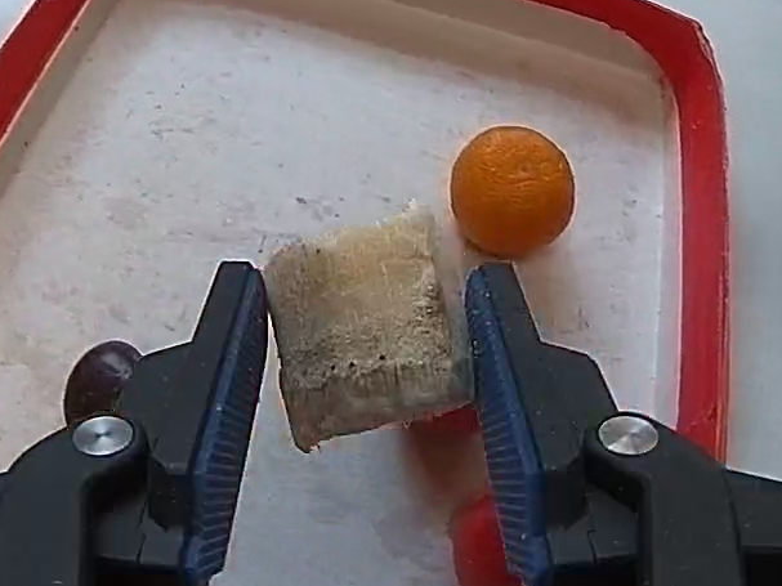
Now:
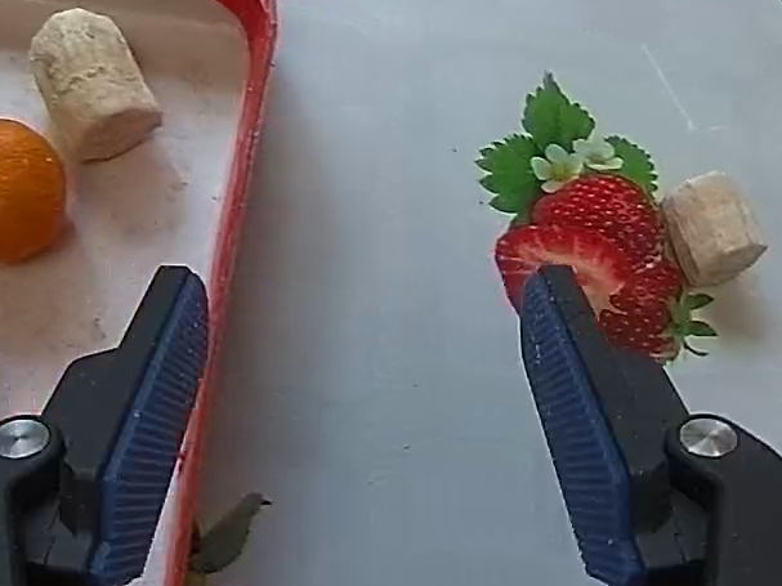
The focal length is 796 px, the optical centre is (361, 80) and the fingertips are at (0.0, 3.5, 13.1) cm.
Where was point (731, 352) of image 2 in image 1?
out of view
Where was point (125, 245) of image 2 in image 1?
[596, 250]
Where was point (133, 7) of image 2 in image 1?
[559, 43]
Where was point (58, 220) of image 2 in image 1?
[564, 223]
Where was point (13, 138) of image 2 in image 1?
[544, 144]
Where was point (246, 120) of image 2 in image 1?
[698, 156]
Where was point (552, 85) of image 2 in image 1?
out of view
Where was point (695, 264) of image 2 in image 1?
out of view
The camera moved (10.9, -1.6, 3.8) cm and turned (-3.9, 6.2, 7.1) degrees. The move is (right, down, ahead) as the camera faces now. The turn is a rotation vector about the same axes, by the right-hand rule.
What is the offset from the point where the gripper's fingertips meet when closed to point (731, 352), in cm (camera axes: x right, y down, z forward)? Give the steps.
Match in image 1: out of view, so can't triangulate
Estimated depth ≈ 20.1 cm
Right of the camera ≈ 10.6 cm
Down from the camera ≈ 7.8 cm
From the fingertips = (right, down, depth) - fingertips = (10.6, 7.8, 20.1) - (0.0, 3.5, 13.1) = (10.6, 4.3, 7.0) cm
If I closed now, would that point be between the fingertips? no
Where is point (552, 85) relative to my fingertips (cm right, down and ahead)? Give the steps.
Match in image 1: out of view, so can't triangulate
Estimated depth ≈ 25.1 cm
Right of the camera = (x - centre x) * depth / focal length = (552 - 361) * 25.1 / 796 = 6.0 cm
Down from the camera = (y - centre y) * depth / focal length = (85 - 80) * 25.1 / 796 = 0.2 cm
From the fingertips = (right, down, depth) - fingertips = (6.0, 0.2, 25.1) - (0.0, 3.5, 13.1) = (6.0, -3.3, 12.0) cm
If I closed now, would that point be between the fingertips? no
